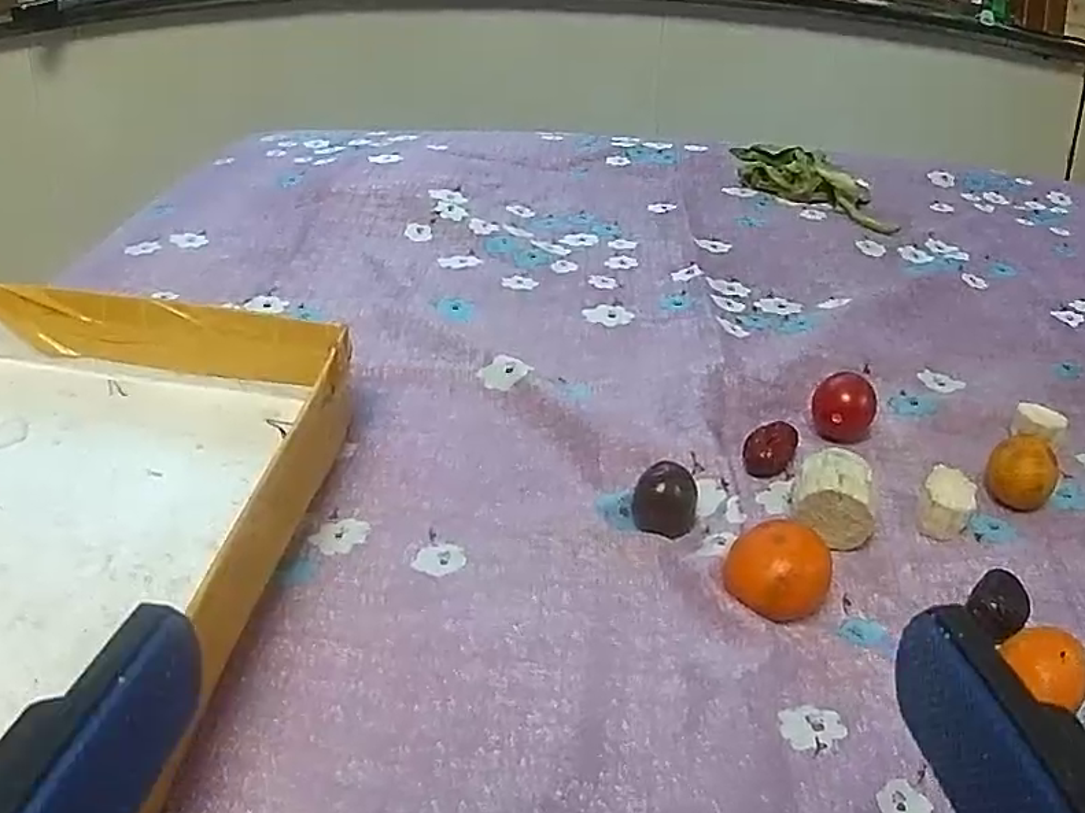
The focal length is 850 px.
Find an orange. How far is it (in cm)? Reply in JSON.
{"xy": [782, 562], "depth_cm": 25.6}
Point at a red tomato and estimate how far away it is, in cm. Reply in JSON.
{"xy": [844, 402], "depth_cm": 34.2}
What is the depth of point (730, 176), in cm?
68.1
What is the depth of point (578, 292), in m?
0.478
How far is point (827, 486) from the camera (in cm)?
28.3
